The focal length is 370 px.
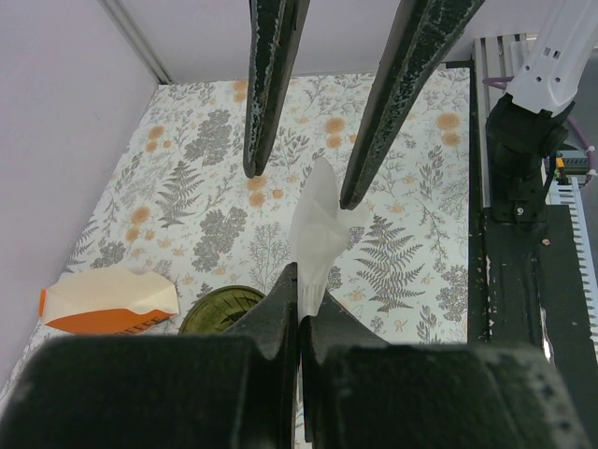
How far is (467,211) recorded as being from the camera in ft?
1.810

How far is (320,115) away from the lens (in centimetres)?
71.8

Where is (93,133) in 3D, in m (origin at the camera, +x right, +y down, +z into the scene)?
(-0.435, -0.190, 0.748)

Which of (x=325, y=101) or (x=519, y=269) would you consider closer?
(x=519, y=269)

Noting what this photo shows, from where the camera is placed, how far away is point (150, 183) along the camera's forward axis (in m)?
0.740

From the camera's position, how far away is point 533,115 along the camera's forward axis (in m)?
0.436

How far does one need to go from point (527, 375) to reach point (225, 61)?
0.935 meters

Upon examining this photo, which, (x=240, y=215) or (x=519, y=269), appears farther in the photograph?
(x=240, y=215)

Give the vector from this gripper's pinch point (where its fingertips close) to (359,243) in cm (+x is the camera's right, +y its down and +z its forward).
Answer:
(8.7, 0.8, 42.0)

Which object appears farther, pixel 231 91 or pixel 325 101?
pixel 231 91

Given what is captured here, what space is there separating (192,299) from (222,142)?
0.328 meters

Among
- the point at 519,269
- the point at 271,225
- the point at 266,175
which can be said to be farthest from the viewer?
the point at 266,175

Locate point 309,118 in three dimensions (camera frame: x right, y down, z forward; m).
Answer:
(0.010, -0.211, 0.721)

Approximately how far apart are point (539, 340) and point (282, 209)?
0.413m

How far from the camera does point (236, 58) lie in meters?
0.842

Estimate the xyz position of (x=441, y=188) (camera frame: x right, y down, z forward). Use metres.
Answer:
(0.217, -0.059, 0.580)

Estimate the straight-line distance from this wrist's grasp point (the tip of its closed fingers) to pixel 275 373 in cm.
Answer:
10.3

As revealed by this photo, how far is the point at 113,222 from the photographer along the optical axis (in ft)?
2.345

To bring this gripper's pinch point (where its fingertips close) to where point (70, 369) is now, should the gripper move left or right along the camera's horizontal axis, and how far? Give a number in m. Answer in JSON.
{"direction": "left", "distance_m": 0.019}

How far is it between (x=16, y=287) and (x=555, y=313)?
0.821 m

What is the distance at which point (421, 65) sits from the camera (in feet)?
0.278

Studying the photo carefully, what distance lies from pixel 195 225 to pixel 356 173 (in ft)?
1.965

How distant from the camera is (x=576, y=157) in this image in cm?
54.4

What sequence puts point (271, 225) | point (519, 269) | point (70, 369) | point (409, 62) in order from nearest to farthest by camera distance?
point (70, 369) → point (409, 62) → point (519, 269) → point (271, 225)

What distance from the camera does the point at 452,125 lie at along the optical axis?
632 millimetres

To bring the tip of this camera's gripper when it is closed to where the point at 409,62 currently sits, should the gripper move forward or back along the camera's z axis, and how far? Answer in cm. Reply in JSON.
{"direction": "back", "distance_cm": 6.5}

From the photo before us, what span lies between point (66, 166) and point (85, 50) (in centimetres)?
23.8
